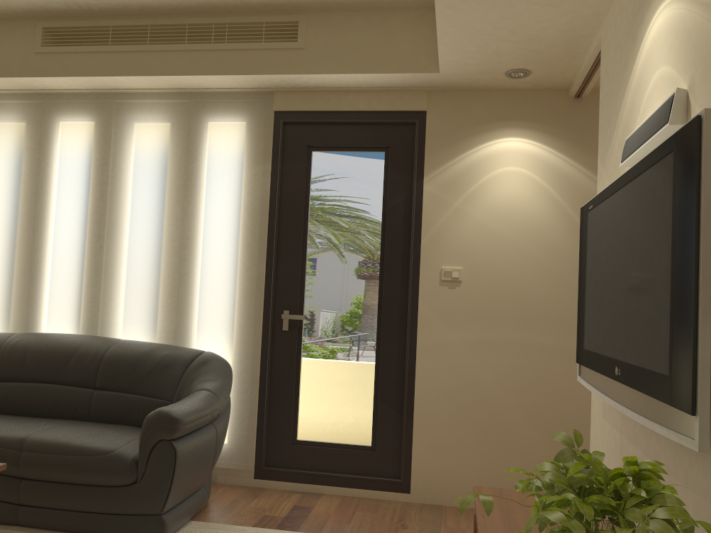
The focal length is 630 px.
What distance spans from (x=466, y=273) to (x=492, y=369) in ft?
2.01

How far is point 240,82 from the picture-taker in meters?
4.07

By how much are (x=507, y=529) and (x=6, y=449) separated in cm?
253

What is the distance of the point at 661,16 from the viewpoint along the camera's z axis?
210cm

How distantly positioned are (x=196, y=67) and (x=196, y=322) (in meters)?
1.64

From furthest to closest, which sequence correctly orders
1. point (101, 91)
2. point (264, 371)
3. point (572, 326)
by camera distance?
point (101, 91), point (264, 371), point (572, 326)

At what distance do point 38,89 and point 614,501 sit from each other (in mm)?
4497

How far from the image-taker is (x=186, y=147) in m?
4.26

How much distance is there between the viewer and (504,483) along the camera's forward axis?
381 centimetres

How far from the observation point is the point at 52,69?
4.14 meters

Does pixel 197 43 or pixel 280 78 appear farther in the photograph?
pixel 197 43

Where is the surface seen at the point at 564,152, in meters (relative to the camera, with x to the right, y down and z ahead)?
(1.29, -0.70, 3.88)

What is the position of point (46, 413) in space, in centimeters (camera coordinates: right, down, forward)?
(-187, 89, 380)

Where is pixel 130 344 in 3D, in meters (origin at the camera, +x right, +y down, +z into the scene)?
(-1.40, 0.49, 3.92)

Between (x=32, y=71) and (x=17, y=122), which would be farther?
(x=17, y=122)

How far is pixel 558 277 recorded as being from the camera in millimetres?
3840

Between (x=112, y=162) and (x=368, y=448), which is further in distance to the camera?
(x=112, y=162)

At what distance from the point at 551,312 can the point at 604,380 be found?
5.28 ft

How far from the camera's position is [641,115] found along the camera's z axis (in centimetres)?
228

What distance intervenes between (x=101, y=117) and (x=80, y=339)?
1.55 meters

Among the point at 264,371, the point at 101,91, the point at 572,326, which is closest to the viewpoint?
the point at 572,326

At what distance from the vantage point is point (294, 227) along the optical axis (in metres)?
4.14

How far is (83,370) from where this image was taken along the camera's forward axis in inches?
150
